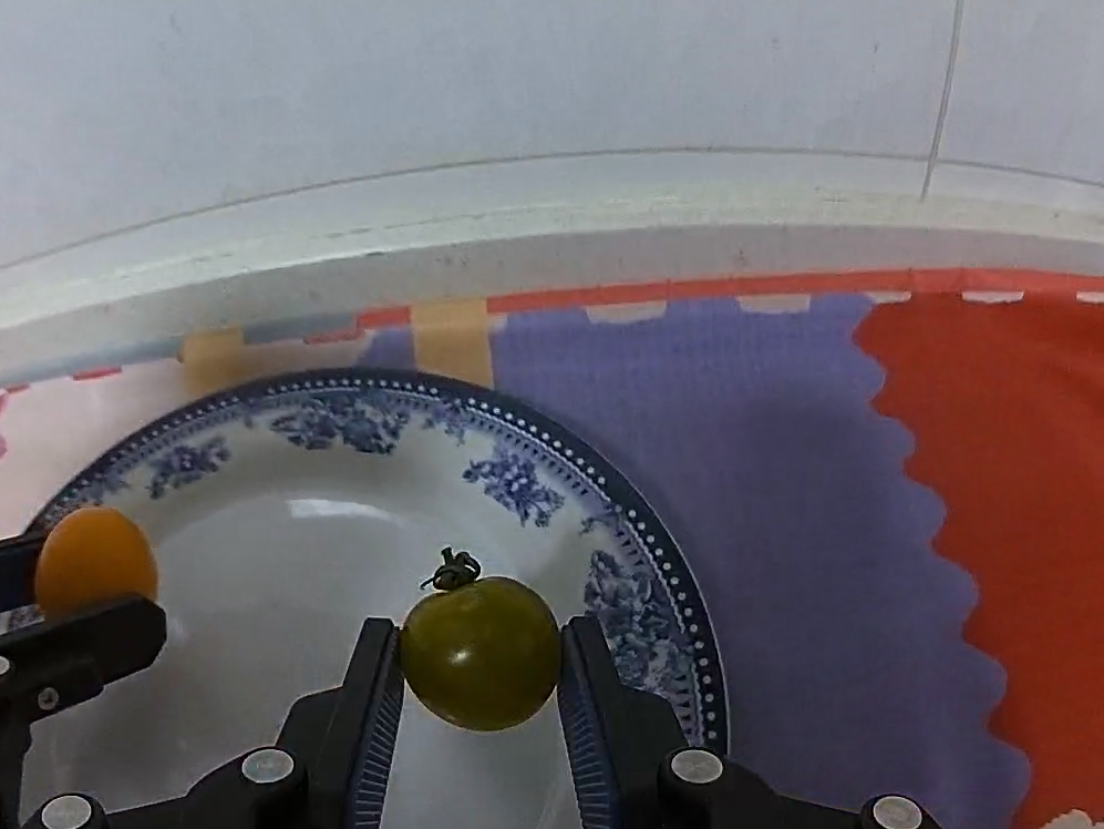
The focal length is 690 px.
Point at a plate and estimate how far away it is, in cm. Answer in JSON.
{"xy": [300, 509], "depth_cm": 19.5}
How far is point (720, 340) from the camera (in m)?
0.206
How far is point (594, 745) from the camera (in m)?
0.079
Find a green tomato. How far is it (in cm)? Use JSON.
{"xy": [484, 643], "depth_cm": 10.2}
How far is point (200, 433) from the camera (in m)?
0.211
